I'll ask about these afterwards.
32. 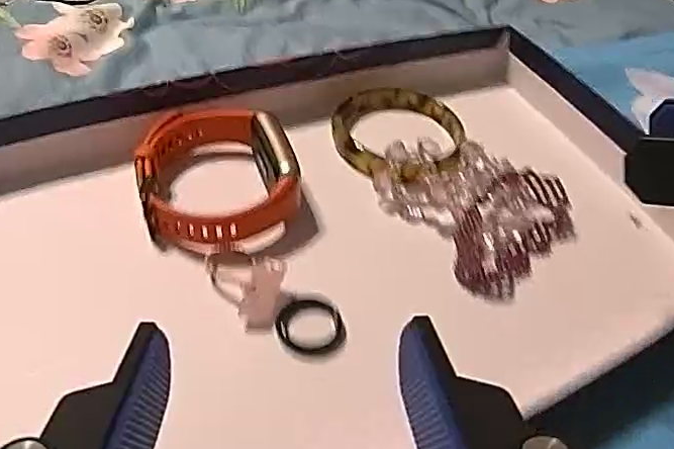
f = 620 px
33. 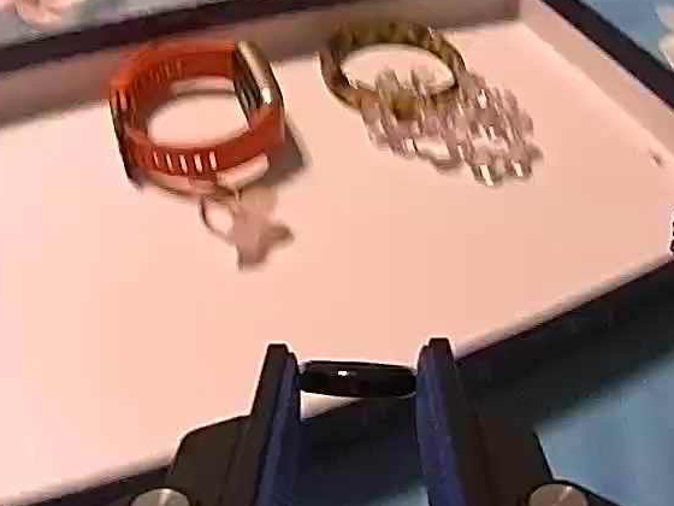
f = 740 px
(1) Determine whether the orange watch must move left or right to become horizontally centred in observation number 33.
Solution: Right
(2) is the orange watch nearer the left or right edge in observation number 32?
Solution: Left
